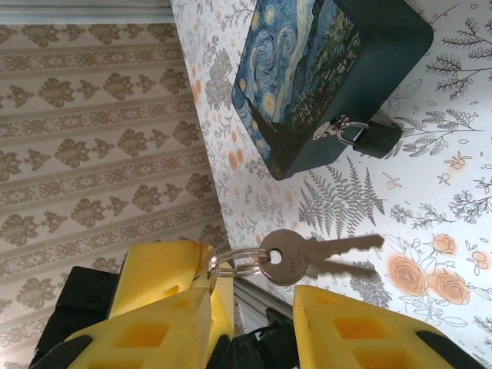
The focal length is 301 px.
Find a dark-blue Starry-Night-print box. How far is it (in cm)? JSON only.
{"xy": [307, 69], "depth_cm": 23.2}
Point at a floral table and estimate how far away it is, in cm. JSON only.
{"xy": [430, 230], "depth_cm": 25.4}
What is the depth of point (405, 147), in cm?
25.7
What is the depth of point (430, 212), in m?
0.25
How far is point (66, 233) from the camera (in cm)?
67.1
